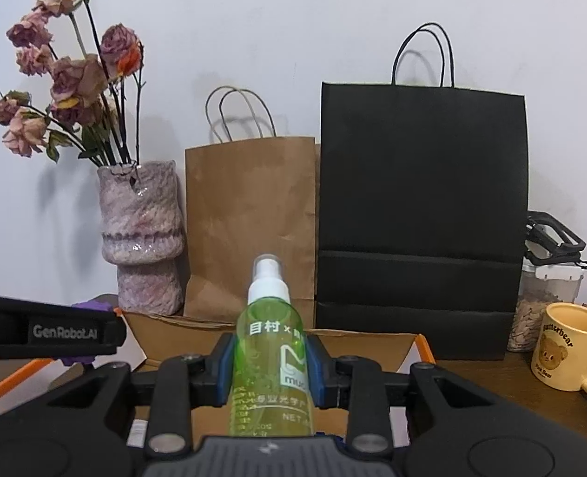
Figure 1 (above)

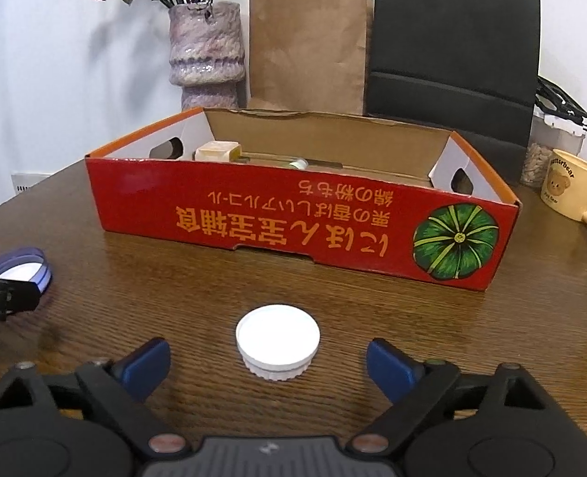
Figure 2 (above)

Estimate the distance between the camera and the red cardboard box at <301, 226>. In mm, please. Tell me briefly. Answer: Somewhere near 230 millimetres.
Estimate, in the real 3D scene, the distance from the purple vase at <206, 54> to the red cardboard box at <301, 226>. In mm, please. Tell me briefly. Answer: ~411 millimetres
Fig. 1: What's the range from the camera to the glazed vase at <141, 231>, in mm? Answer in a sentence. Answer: The depth is 452 millimetres.
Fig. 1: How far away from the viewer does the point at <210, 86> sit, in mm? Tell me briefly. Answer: Looks like 511 millimetres.
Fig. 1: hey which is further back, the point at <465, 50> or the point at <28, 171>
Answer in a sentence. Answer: The point at <28, 171> is the more distant one.
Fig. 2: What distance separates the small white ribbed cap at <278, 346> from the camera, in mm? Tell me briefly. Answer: Around 157 millimetres.
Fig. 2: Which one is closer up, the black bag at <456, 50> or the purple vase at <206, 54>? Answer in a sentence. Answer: The black bag is closer to the camera.
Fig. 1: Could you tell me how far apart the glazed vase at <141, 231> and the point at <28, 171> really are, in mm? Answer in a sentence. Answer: It comes to 491 millimetres.
